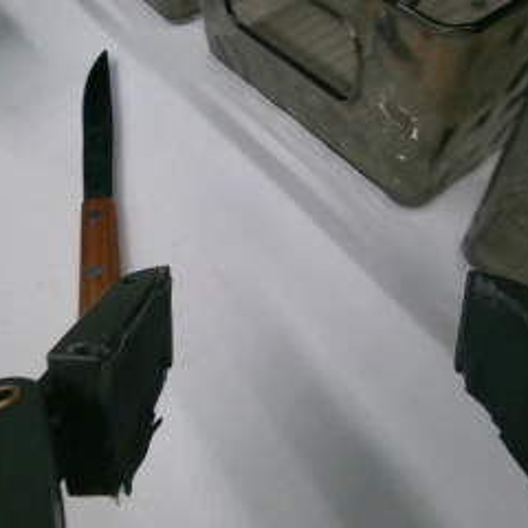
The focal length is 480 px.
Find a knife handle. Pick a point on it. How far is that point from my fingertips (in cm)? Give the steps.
Where the fingertips would meet: at (305, 292), depth: about 11.2 cm
Knife handle: at (97, 210), depth: about 19.2 cm
Ahead = object depth - fingertip depth = 19.2 - 11.2 = 8.0 cm
Right of the fingertips: about -7.7 cm
Down from the fingertips: about -2.8 cm
Straight-line distance = sqrt(ahead^2 + right^2 + down^2) = sqrt(8.0^2 + (-7.7)^2 + (-2.8)^2) = 11.5 cm
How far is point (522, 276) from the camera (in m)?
0.152
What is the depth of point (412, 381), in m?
0.153
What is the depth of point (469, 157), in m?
0.182
